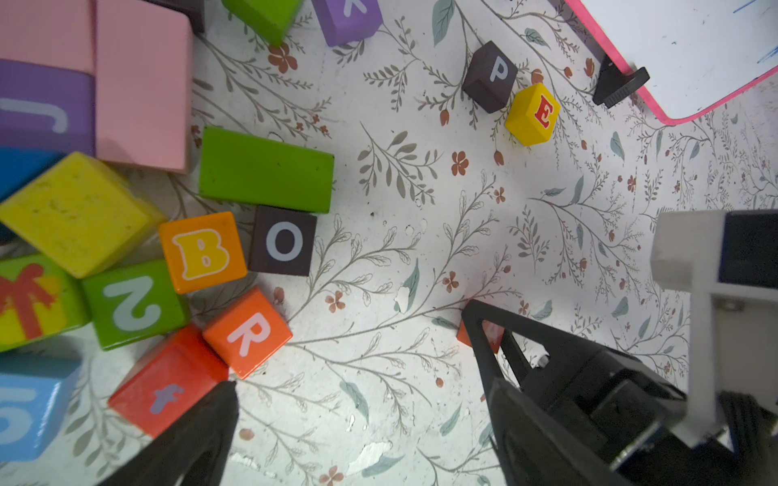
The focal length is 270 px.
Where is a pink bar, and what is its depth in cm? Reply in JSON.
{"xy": [47, 31], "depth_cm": 9.9}
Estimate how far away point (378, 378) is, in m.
0.184
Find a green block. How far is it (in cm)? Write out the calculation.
Pixel: (252, 169)
Endpoints: (262, 204), (270, 140)
Size in the image = sqrt((270 - 262)^2 + (204 - 140)^2) = 64 px
True size ≈ 2.9 cm
Distance from the camera = focal length * true size / size in the image = 270 * 2.9 / 64 = 12.2 cm
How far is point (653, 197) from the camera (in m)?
0.315
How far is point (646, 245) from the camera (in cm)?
31.4
